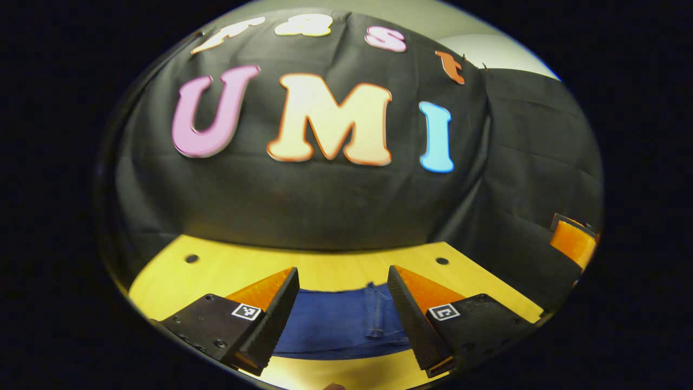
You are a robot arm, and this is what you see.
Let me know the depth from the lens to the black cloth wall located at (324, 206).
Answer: The camera is 49.8 cm from the black cloth wall located at (324, 206).
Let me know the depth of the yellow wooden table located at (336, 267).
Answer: The depth is 49.0 cm.
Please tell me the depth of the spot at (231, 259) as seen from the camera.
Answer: Depth: 43.0 cm.
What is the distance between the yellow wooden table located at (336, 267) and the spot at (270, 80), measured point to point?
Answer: My estimate is 63.8 cm.
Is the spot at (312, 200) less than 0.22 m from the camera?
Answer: No
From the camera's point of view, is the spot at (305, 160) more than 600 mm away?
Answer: No
